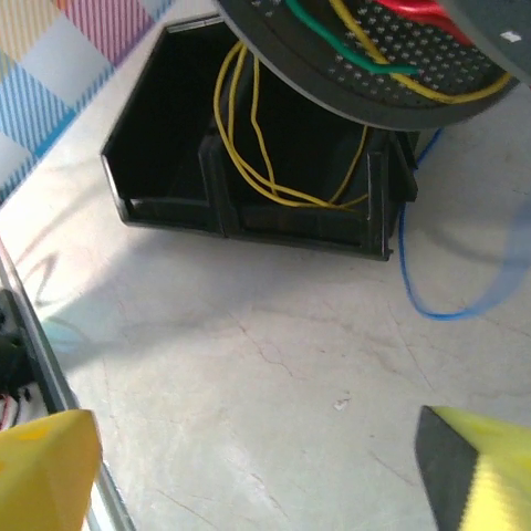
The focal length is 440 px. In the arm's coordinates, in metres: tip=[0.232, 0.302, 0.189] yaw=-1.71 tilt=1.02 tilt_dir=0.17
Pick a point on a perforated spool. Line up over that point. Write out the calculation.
Perforated spool: pixel (456, 69)
Spot straight below the gripper: (405, 470)
Error right in the picture ≈ 0.064 m
Error up in the picture ≈ 0.123 m
Picture right, in the arm's axes = (cos(yaw), sin(yaw)) = (cos(-1.71), sin(-1.71)) = (-0.139, -0.990)
Picture up, in the arm's axes = (-sin(yaw), cos(yaw)) = (0.990, -0.139)
Move = error right × picture right + error up × picture up = 0.064 × (-0.139, -0.990) + 0.123 × (0.990, -0.139) = (0.113, -0.080) m
New position = tip + move = (0.232, 0.302) + (0.113, -0.080) = (0.345, 0.222) m
Distance to move = √(0.113² + (-0.080)²) = 0.138 m
Lined up to begin with (within 0.02 m)? 0.138 ≥ 0.02, so no
